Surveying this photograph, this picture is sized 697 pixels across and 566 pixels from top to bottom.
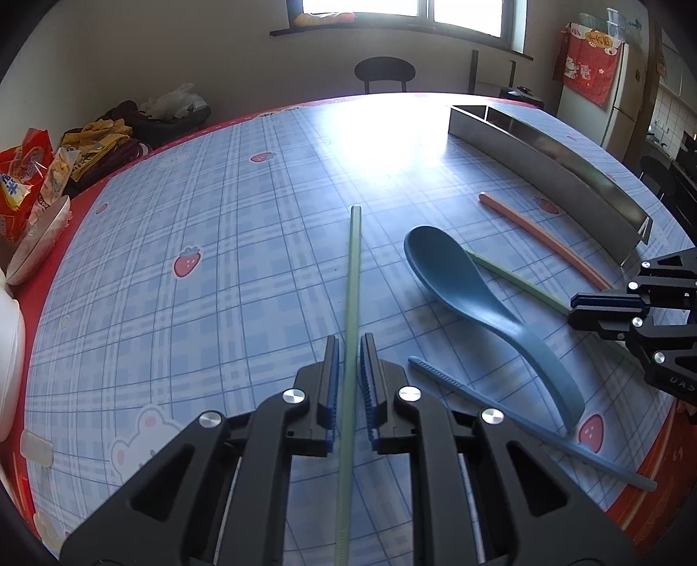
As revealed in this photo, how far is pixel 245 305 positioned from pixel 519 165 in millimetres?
294

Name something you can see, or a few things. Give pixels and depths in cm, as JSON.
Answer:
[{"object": "blue checked tablecloth", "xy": [196, 209], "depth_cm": 21.9}]

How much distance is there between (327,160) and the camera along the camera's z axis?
255 millimetres

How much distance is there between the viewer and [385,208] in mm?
200

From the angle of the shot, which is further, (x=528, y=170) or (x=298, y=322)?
(x=528, y=170)

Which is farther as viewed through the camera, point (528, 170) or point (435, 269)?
point (528, 170)

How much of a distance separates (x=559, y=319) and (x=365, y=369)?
134 millimetres

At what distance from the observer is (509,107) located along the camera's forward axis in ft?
1.472

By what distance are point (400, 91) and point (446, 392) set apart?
1332 mm

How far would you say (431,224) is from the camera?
187mm

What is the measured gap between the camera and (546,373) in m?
0.095

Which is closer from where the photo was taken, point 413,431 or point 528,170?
point 413,431

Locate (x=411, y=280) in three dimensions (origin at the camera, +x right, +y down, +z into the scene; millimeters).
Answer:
(37, 1, 157)

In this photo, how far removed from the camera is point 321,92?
969 mm

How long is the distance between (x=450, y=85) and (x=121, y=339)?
1.609 meters

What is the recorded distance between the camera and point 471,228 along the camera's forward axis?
18.3 cm

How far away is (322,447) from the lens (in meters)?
0.066

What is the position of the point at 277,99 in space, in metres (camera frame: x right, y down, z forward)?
(-0.302, -0.772, 0.929)
